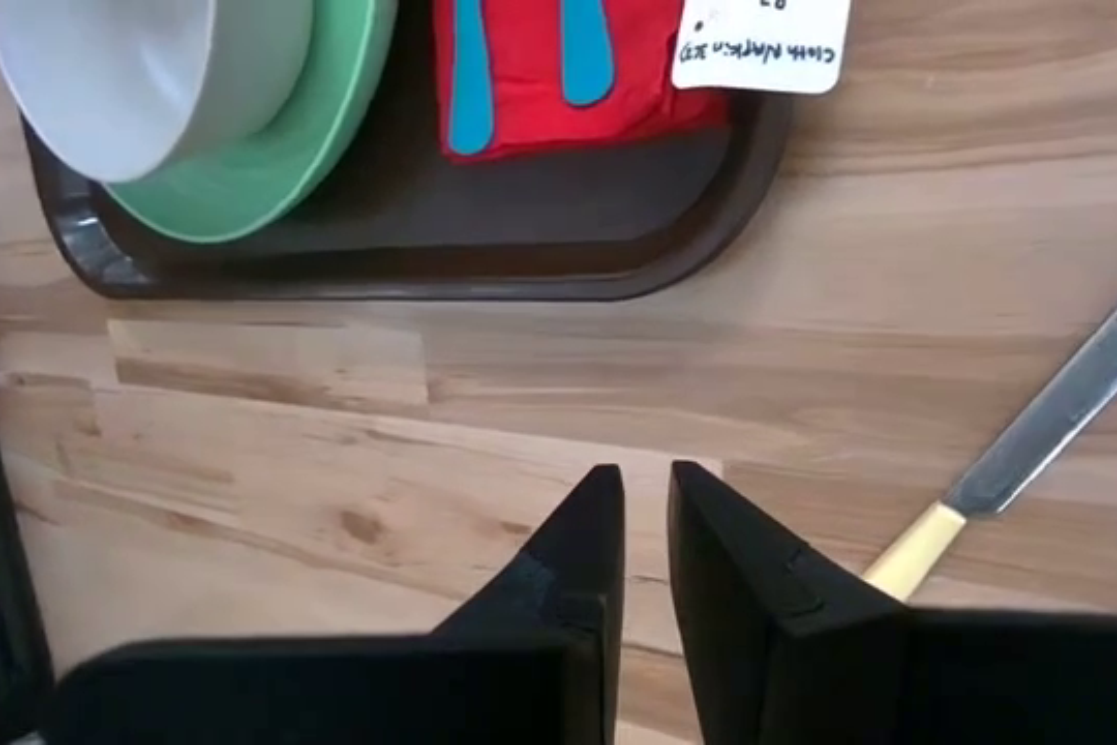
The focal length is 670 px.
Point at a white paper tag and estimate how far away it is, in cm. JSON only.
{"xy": [762, 42], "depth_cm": 19.2}
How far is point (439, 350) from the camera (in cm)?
31.3
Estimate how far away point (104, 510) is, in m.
0.512
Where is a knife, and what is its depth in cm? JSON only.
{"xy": [1051, 423], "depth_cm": 20.1}
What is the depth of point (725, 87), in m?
0.205
